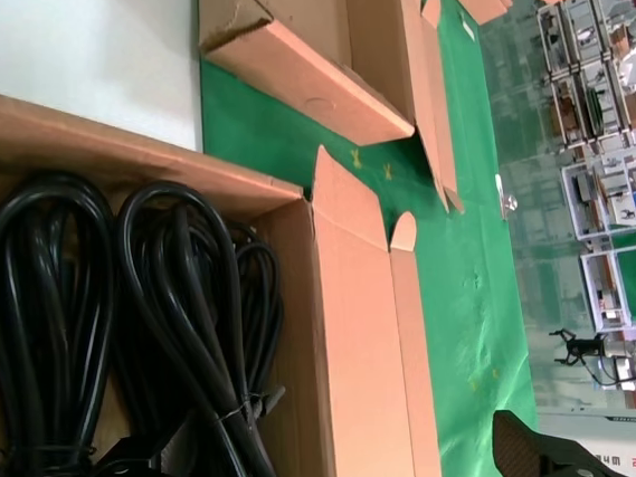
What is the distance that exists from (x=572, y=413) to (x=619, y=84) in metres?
4.444

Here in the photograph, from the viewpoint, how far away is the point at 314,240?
0.235 meters

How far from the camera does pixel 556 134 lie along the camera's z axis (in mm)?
5055

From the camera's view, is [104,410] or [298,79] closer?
[104,410]

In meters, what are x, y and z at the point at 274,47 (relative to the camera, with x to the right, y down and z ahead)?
(-0.024, -0.105, 0.243)

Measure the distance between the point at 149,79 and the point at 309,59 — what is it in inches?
3.49

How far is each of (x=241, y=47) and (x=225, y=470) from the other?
0.689ft

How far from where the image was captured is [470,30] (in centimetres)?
74.1

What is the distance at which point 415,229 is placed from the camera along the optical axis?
0.438 m

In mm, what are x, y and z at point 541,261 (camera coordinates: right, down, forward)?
(1885, 198, 3616)

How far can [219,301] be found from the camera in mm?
192

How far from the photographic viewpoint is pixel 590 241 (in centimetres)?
451.6

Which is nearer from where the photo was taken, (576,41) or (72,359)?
(72,359)

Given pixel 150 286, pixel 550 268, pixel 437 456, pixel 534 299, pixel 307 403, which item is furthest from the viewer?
pixel 550 268

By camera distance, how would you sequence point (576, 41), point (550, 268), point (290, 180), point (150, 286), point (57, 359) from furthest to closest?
point (576, 41)
point (550, 268)
point (290, 180)
point (150, 286)
point (57, 359)

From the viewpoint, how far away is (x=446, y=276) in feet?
1.611

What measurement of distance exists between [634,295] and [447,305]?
14.972 feet

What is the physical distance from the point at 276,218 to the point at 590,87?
18.645ft

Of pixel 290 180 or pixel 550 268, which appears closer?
pixel 290 180

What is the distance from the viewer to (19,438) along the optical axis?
137mm

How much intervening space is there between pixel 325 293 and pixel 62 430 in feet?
0.434

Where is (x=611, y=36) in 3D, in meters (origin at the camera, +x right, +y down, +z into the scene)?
(3.278, -2.258, 4.754)

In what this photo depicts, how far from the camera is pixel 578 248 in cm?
476.5
